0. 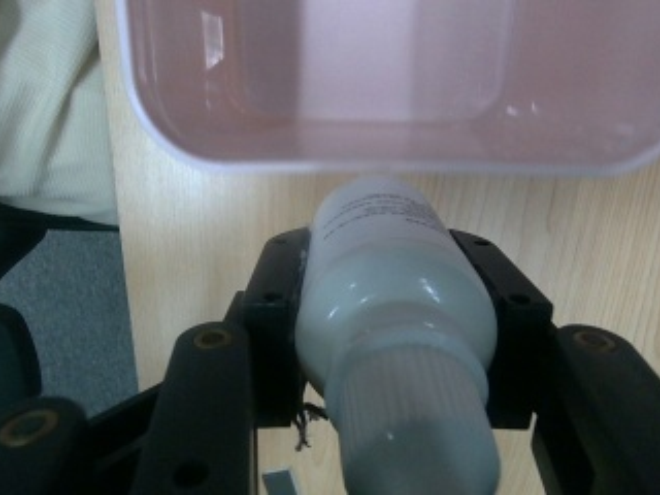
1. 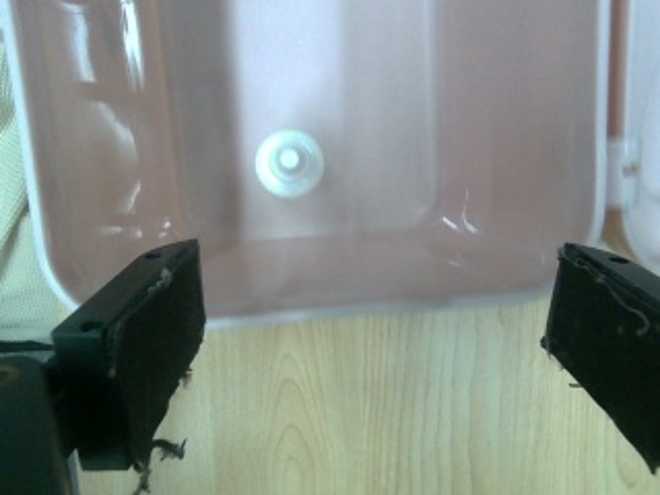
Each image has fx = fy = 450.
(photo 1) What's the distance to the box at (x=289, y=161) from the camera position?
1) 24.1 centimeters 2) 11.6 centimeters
1
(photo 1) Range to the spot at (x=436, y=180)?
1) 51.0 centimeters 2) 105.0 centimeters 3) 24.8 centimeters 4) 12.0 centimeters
3
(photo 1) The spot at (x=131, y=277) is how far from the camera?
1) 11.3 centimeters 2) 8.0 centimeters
2
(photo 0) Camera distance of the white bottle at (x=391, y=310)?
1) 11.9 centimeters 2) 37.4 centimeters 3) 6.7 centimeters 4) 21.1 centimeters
3
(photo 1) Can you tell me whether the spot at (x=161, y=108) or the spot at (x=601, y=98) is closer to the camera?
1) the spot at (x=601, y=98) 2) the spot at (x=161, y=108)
1
